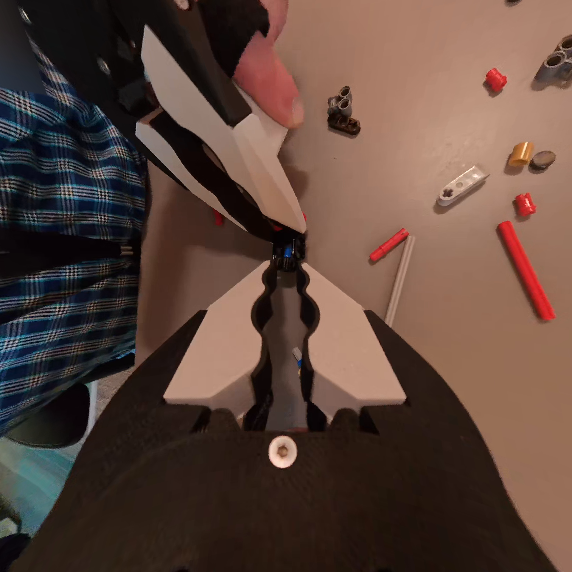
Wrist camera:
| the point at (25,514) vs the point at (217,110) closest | the point at (217,110) |
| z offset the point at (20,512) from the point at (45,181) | 1.520 m |
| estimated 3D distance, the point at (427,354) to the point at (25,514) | 2.891 m |
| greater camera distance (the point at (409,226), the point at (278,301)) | the point at (278,301) |
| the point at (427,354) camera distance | 0.128 m |
